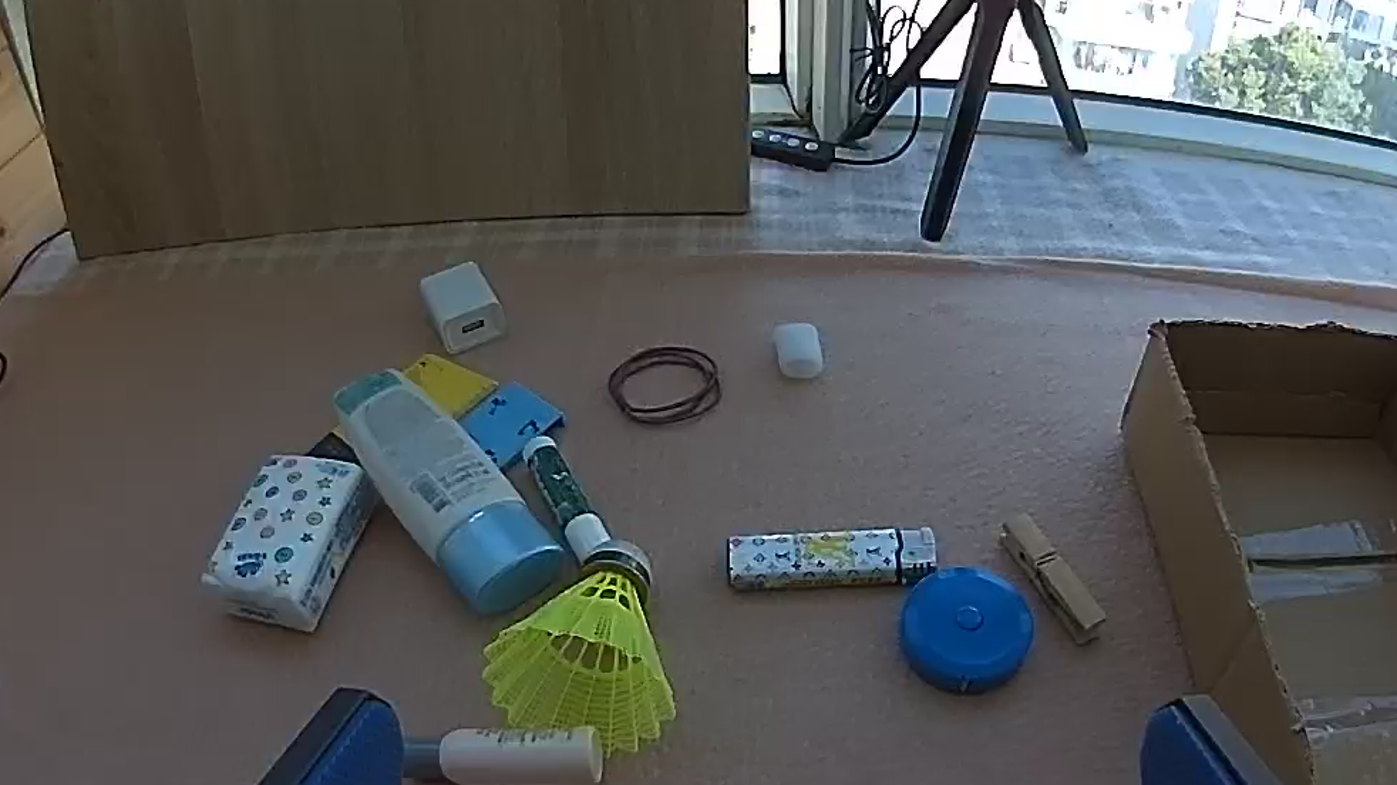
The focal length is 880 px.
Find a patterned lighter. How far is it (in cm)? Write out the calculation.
Pixel: (830, 558)
Opposite edges: (724, 562), (936, 556)
Span in the image = √((936 - 724)² + (562 - 556)²) = 212 px
Real span ≈ 8.3 cm
Depth = focal length × real span / span in the image = 880 × 8.3 / 212 = 34.5 cm
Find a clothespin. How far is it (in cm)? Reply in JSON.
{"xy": [1053, 579], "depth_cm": 32.7}
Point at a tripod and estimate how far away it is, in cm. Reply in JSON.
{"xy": [985, 23], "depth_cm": 47.4}
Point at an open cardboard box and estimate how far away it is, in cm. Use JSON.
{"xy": [1221, 512], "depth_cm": 27.9}
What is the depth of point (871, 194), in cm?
55.8
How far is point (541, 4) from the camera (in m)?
0.459
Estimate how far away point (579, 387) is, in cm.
42.3
